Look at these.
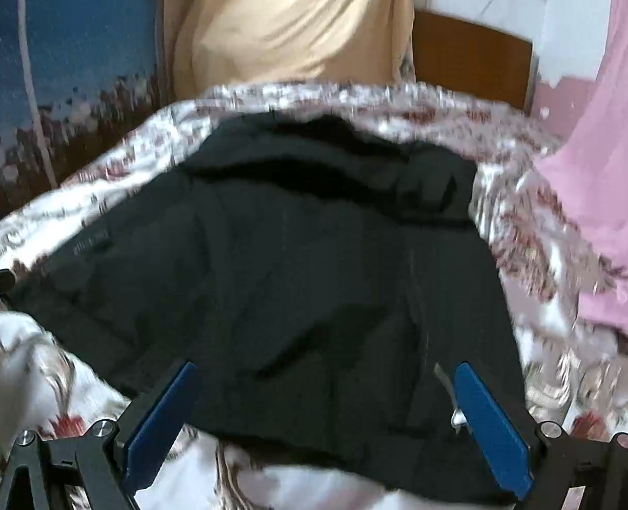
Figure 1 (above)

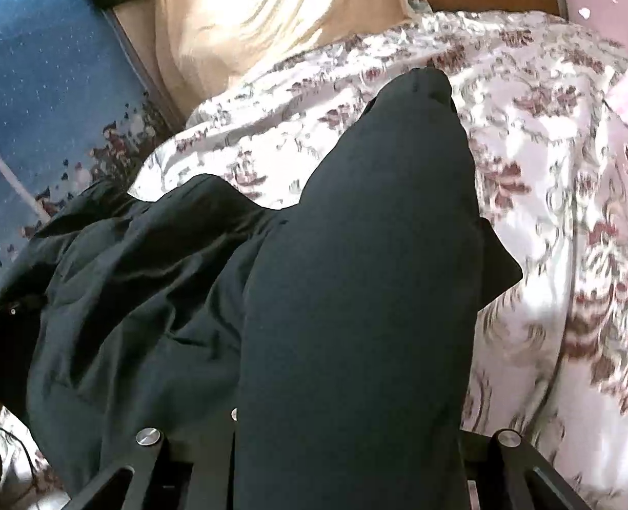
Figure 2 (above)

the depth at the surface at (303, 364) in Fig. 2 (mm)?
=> The depth is 67 millimeters.
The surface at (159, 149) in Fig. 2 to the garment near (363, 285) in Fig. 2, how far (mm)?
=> Close to 756 millimeters.
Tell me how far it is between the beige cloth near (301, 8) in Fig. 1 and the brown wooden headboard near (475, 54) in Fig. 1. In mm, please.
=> About 944 millimeters, straight-line.
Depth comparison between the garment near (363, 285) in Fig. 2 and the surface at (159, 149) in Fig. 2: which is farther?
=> The surface at (159, 149) in Fig. 2 sits farther back.
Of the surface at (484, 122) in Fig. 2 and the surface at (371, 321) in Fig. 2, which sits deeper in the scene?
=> The surface at (484, 122) in Fig. 2, by depth.
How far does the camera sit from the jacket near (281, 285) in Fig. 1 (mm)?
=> 299 millimeters, roughly.
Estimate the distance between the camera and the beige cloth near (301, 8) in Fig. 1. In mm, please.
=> It's about 1178 millimeters away.
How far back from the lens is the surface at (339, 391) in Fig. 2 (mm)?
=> Approximately 61 millimeters.
